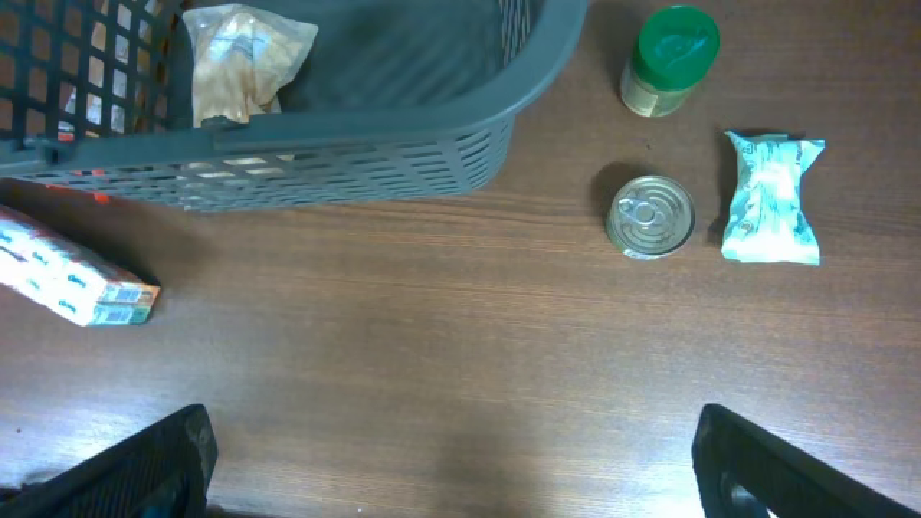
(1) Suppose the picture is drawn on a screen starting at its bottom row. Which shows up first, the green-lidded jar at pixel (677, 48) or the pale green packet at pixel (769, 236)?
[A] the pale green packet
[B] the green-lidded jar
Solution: [A] the pale green packet
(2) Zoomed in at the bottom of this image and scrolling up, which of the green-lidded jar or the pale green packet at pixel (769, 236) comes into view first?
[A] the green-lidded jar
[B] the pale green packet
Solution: [B] the pale green packet
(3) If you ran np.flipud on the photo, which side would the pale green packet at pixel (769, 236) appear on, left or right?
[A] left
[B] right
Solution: [B] right
